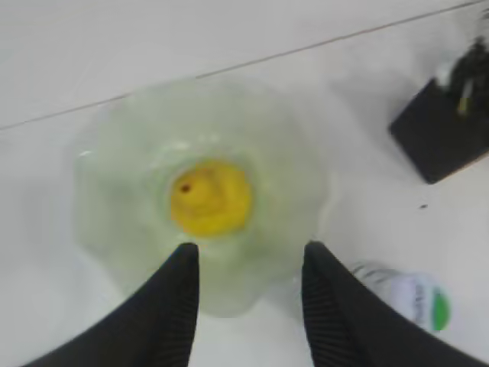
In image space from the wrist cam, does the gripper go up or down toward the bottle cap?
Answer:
down
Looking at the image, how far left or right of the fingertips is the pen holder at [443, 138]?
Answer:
right 172 millimetres
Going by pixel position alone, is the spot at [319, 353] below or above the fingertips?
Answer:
below
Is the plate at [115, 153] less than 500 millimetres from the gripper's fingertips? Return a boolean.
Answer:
true
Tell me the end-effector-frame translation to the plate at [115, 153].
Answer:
left 120 millimetres; down 34 millimetres; forward 221 millimetres
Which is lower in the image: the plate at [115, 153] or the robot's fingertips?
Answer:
the robot's fingertips
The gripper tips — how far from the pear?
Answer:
roughly 174 millimetres
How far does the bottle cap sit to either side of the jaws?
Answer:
right 83 millimetres
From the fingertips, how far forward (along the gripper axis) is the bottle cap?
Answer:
roughly 51 millimetres
